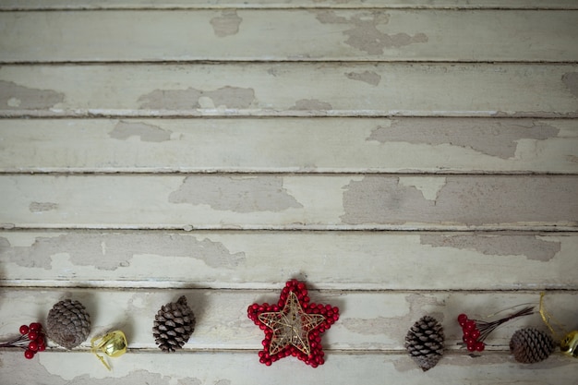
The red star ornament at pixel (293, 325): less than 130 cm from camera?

Yes.

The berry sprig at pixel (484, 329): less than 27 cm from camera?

No.

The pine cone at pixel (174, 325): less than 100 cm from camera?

Yes.

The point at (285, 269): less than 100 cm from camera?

Yes.

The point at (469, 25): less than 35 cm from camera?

No.

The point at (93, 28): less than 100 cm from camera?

Yes.

